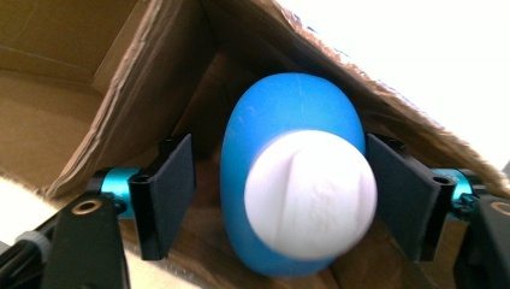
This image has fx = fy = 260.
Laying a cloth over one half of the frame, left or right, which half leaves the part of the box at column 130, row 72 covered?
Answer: left
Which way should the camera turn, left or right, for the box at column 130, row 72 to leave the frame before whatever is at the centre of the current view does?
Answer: right
